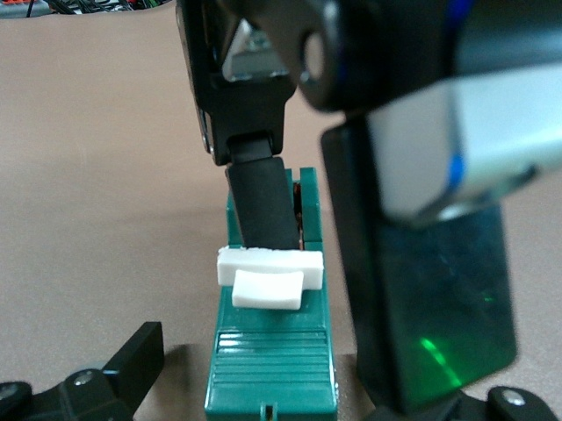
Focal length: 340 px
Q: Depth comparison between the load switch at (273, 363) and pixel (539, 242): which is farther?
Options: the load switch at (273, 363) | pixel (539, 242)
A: pixel (539, 242)
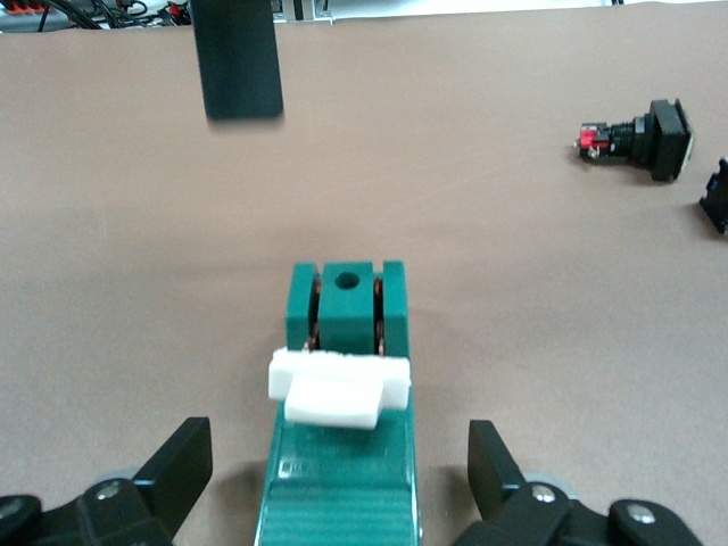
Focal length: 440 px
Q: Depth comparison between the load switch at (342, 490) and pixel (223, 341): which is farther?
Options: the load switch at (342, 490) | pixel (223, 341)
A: pixel (223, 341)
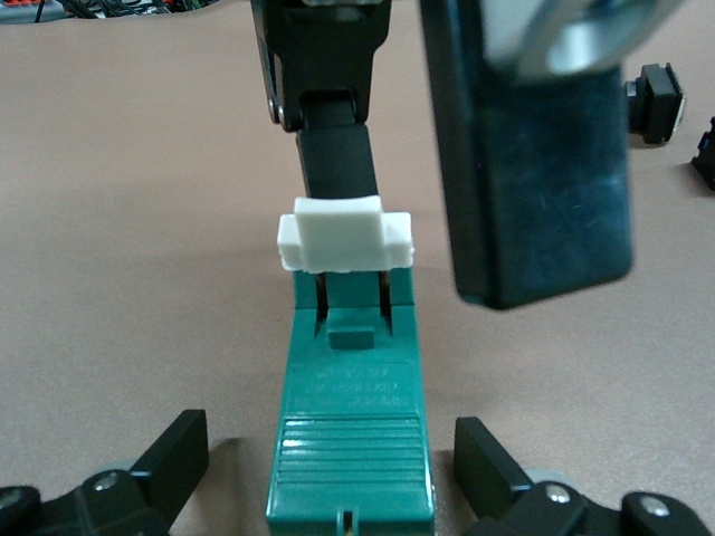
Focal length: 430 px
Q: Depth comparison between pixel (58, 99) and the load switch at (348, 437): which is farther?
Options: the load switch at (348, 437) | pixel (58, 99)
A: pixel (58, 99)
